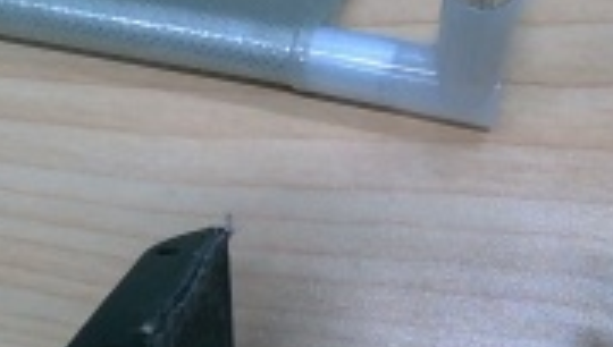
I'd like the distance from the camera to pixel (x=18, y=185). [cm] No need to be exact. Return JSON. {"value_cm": 13}
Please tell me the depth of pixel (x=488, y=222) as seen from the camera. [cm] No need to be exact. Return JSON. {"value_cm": 12}
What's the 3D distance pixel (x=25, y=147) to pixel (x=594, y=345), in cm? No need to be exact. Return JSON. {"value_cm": 10}
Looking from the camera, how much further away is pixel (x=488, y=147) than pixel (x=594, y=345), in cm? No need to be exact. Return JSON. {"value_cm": 2}
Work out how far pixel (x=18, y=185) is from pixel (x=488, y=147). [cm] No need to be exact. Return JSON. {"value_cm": 8}
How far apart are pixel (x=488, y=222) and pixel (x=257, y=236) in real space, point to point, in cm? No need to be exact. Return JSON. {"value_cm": 4}
